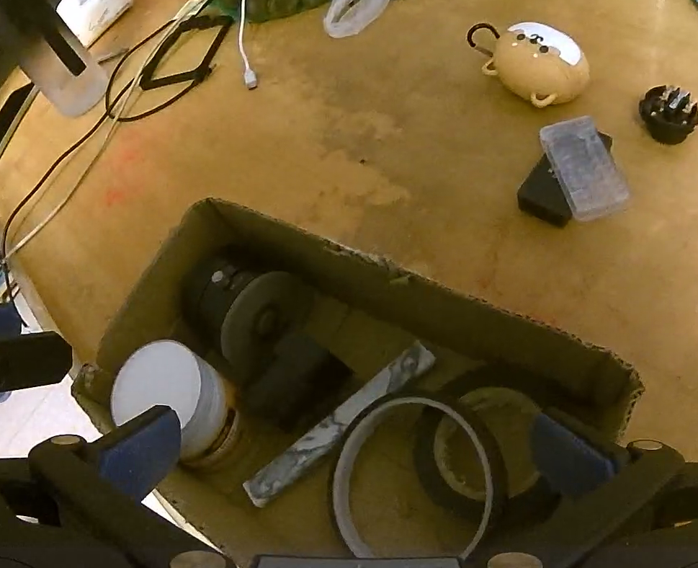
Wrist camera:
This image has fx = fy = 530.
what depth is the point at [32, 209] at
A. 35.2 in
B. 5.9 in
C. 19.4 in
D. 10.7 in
C.
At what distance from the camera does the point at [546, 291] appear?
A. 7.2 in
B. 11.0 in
B.
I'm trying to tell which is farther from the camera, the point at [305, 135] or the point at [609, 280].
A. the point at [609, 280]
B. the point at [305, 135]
B.
